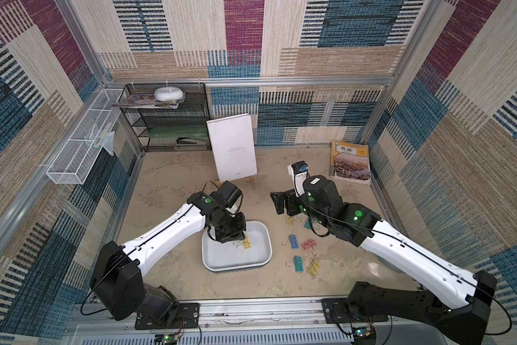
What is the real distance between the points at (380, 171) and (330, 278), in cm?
58.9
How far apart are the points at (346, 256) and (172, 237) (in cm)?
69.8
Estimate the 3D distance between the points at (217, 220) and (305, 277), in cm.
45.1
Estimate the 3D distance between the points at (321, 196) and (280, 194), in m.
0.135
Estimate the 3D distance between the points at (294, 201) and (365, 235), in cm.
20.3
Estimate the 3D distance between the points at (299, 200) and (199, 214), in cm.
27.1
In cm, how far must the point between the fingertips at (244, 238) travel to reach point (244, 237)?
1.5
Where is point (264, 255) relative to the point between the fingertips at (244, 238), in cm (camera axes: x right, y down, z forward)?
7.5, 8.5, 7.7
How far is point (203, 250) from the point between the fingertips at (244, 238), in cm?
15.4
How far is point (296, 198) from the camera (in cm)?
63.2
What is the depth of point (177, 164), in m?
1.169
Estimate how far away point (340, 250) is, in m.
0.883
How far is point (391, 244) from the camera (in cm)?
45.7
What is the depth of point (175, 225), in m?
0.503
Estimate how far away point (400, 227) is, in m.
0.977
